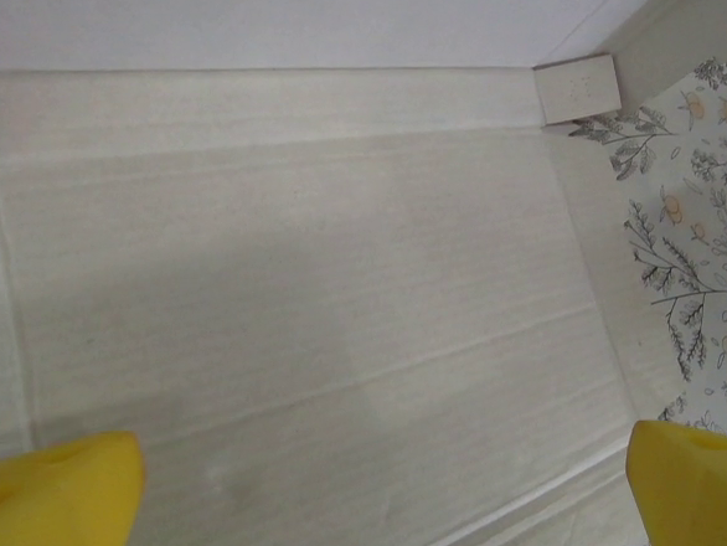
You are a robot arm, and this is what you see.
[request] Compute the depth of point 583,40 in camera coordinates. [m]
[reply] Estimated at 0.193 m.
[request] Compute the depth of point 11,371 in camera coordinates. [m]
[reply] Estimated at 0.115 m.
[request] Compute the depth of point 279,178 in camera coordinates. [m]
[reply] Estimated at 0.151 m.
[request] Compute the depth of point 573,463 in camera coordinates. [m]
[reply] Estimated at 0.169 m.
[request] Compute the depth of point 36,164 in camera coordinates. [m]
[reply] Estimated at 0.126 m.
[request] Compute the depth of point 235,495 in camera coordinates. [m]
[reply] Estimated at 0.127 m.
